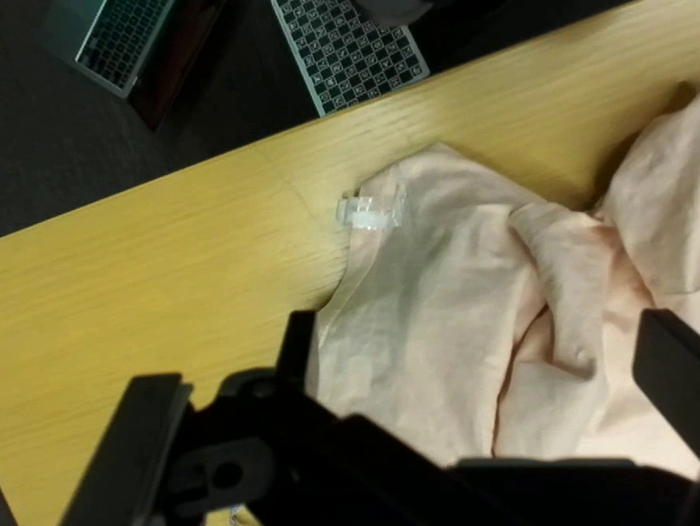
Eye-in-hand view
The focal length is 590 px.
Query: Depth of the bench at column 145, row 301 from the viewer?
Result: Close to 40.9 centimeters.
Query: What depth would a depth sensor at the camera report for pixel column 152, row 17?
Result: It's roughly 107.2 centimeters from the lens.
Query: distance camera pixel column 254, row 113
Result: Somewhere near 113.6 centimeters.
Query: What distance is pixel column 525, row 164 from the camera at?
Result: Maybe 36.1 centimeters.
